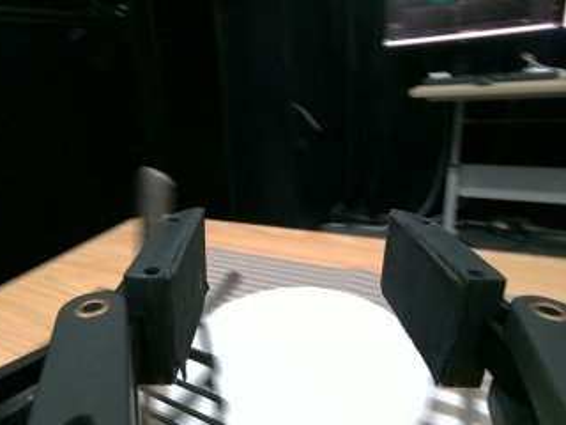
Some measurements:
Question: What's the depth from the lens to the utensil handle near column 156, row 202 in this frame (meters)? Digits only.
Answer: 0.15

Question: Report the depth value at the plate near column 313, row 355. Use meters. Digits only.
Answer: 0.33

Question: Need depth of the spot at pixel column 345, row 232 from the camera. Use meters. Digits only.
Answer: 1.99

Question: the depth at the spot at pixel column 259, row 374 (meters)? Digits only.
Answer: 0.31

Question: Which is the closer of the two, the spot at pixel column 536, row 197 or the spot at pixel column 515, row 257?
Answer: spot at pixel column 515, row 257

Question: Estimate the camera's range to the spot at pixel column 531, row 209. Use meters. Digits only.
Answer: 1.87

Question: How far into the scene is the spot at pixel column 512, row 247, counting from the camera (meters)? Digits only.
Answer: 1.72

